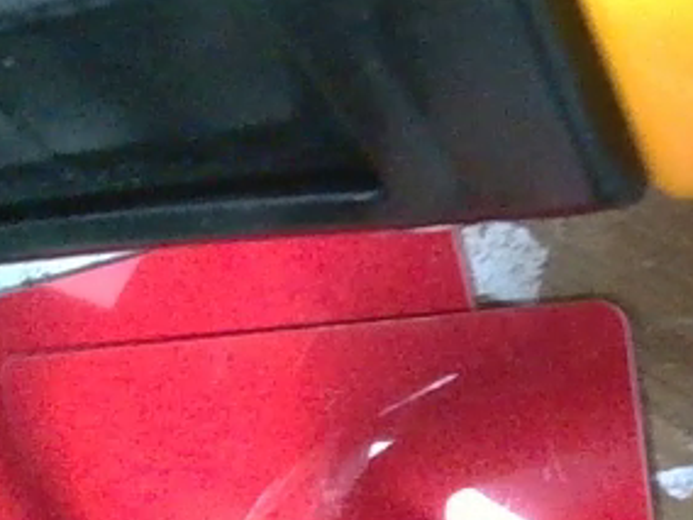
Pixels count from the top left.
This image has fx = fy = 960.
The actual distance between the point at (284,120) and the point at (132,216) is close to 1.8 centimeters.
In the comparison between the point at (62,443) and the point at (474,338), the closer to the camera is the point at (474,338).
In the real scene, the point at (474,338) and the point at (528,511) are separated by 1.9 centimeters, point to point.
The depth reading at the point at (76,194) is 8.1 centimeters.
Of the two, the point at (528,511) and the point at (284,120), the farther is the point at (528,511).
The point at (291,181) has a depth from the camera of 6.8 centimeters.
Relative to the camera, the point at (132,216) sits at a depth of 7.6 centimeters.
